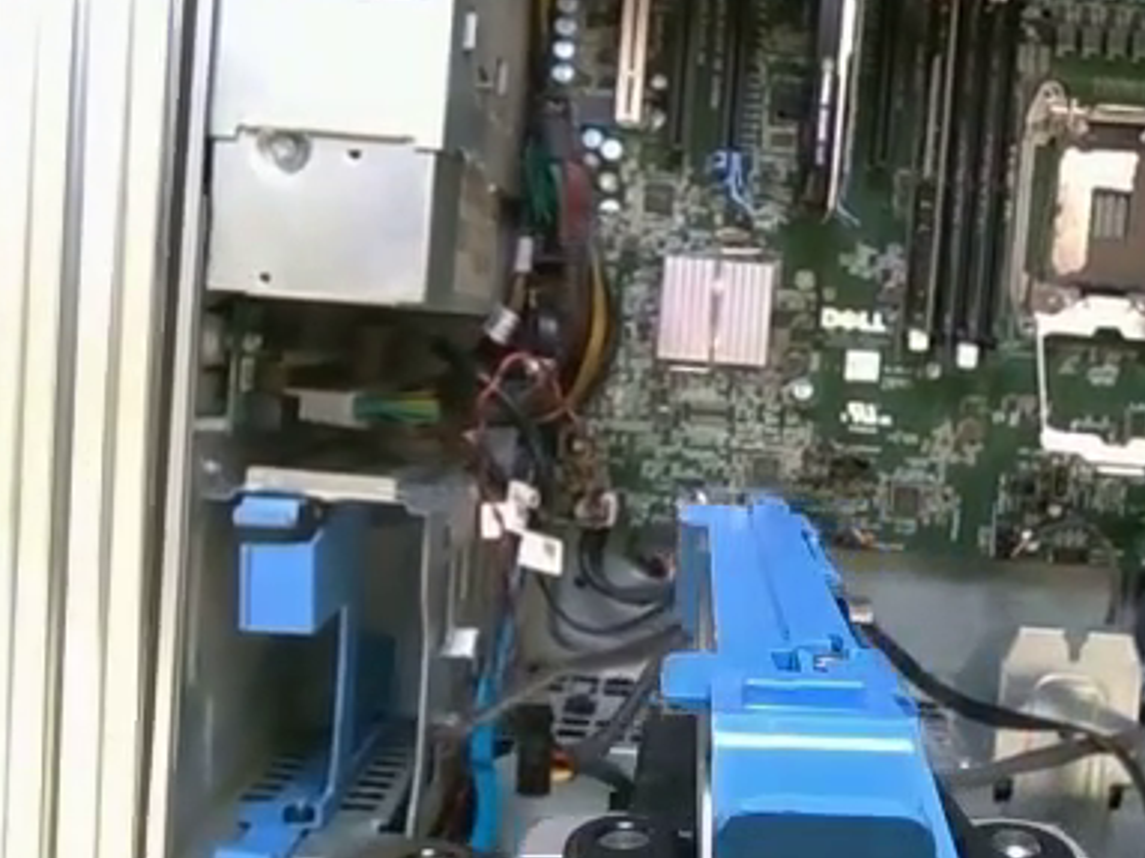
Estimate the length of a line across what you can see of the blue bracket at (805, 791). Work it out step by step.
Real size ~ 2.1 cm
Endpoints: (711, 808), (932, 769)
Apparent size = sqrt((932 - 711)**2 + (808 - 769)**2) = 224 px
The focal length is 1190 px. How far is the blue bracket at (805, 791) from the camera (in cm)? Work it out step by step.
Distance from the camera = focal length * real size / apparent size = 1190 * 2.1 / 224 = 11.2 cm
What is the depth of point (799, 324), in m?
0.49
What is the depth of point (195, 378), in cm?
34.3
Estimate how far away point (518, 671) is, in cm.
45.2
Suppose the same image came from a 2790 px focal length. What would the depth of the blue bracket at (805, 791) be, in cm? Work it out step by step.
Distance from the camera = focal length * real size / apparent size = 2790 * 2.1 / 224 = 26.2 cm
